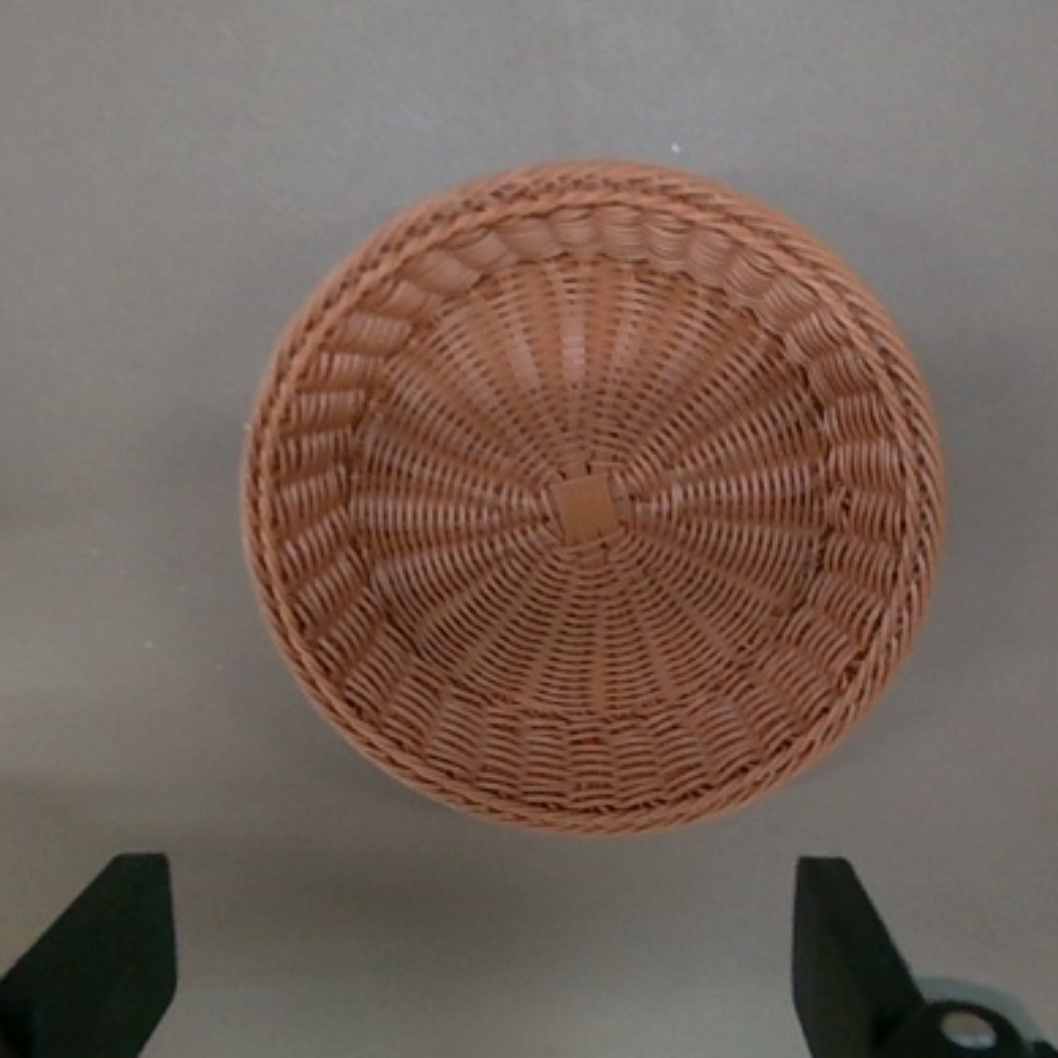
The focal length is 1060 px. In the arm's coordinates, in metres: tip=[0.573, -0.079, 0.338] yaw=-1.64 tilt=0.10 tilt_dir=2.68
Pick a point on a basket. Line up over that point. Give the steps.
Basket: at (594, 499)
Going straight down, the gripper lands at: (567, 463)
Offset right in the image: about 0.011 m
Offset up in the image: about -0.017 m
Image right, in the arm's axes = (cos(yaw), sin(yaw)) = (cos(-1.64), sin(-1.64)) = (-0.069, -0.998)
Image up, in the arm's axes = (-sin(yaw), cos(yaw)) = (0.998, -0.069)
Move = offset right * image right + offset up * image up = 0.011 * (-0.069, -0.998) + (-0.017) * (0.998, -0.069) = (-0.018, -0.010) m
Goal = tip + move = (0.573, -0.079) + (-0.018, -0.010) = (0.555, -0.089) m
Length of the move = sqrt((-0.018)^2 + (-0.010)^2) = 0.021 m
Lined up to begin with (within 0.02 m)? 0.021 >= 0.02, so no
